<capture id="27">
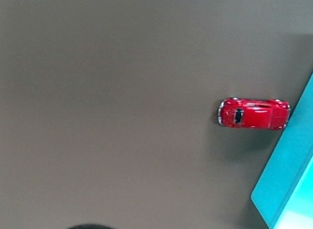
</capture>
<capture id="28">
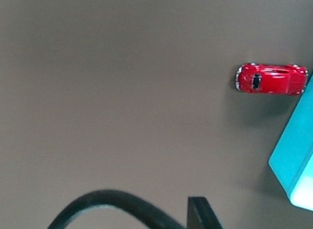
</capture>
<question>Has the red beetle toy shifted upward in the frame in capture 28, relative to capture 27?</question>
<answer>yes</answer>
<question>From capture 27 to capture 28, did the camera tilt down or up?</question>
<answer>down</answer>
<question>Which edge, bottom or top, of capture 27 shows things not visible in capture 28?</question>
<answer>top</answer>
